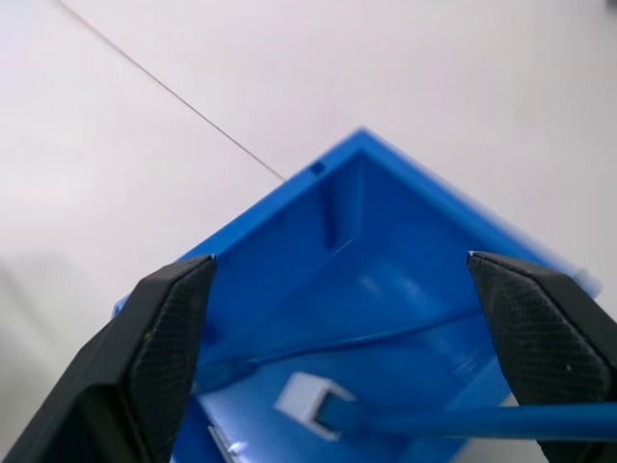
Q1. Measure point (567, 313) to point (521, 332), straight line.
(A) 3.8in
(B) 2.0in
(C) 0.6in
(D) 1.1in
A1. C

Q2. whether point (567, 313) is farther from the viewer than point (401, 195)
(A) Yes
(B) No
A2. B

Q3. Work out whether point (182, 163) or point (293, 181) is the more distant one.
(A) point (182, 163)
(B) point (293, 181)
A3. A

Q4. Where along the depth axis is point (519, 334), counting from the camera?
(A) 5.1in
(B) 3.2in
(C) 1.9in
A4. B

